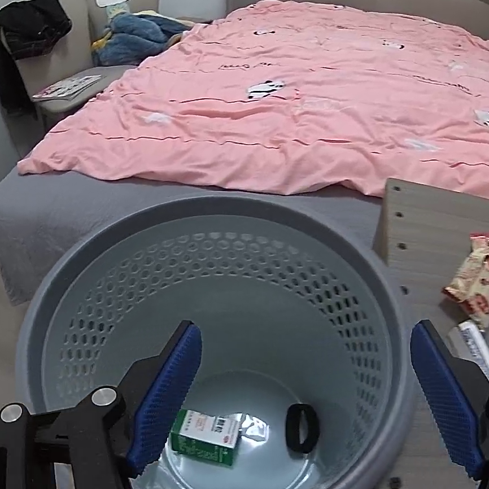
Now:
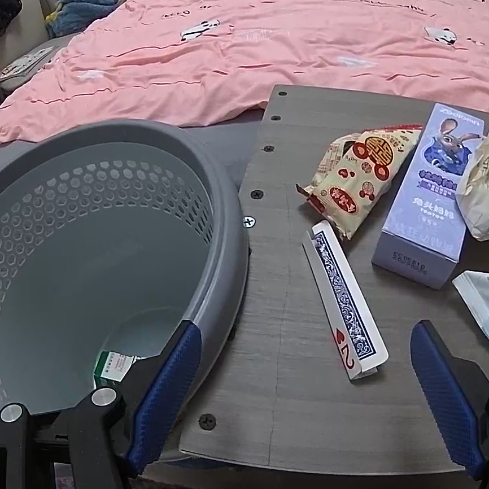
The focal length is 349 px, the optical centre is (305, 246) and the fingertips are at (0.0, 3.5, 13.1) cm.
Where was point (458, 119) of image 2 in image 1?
out of view
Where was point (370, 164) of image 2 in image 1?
out of view
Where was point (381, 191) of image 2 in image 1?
out of view
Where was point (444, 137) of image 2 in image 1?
out of view
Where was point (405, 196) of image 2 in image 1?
out of view
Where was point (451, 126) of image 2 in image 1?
out of view
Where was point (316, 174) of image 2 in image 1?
[456, 279]
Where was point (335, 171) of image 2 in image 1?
[477, 280]
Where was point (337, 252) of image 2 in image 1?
[483, 346]
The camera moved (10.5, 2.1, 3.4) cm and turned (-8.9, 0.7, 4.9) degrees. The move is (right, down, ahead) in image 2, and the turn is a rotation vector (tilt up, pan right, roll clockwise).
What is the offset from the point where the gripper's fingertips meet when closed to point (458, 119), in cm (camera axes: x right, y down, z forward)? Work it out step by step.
In image 1: out of view, so can't triangulate
Depth ≈ 23.9 cm
Right of the camera ≈ 11.9 cm
Down from the camera ≈ -9.8 cm
From the fingertips = (right, down, depth) − fingertips = (11.9, -9.8, 23.9) − (0.0, 3.5, 13.1) = (11.9, -13.3, 10.8) cm
Between the fingers? no
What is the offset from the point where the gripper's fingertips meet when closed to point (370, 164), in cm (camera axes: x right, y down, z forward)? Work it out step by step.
In image 1: out of view, so can't triangulate
Depth ≈ 20.5 cm
Right of the camera = (x − centre x) × depth / focal length = (370 − 305) × 20.5 / 349 = 3.8 cm
Down from the camera = (y − centre y) × depth / focal length = (164 − 246) × 20.5 / 349 = -4.8 cm
From the fingertips = (right, down, depth) − fingertips = (3.8, -4.8, 20.5) − (0.0, 3.5, 13.1) = (3.8, -8.3, 7.4) cm
Between the fingers? no
